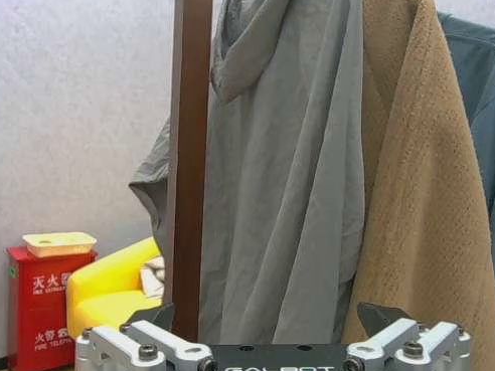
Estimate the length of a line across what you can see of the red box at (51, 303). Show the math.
Actual size ≈ 49.9 cm
Opposite edges: (51, 255), (52, 370)
Apparent size = √((52 − 51)² + (370 − 255)²) = 115 px
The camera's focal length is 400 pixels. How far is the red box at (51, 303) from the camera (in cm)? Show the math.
Distance = focal length × actual size / apparent size = 400 × 49.9 / 115 = 173.6 cm
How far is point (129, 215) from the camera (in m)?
2.211
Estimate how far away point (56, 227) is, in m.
1.963
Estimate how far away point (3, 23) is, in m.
1.741
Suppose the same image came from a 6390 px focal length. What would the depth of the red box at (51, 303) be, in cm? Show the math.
Distance = focal length × actual size / apparent size = 6390 × 49.9 / 115 = 2772.7 cm
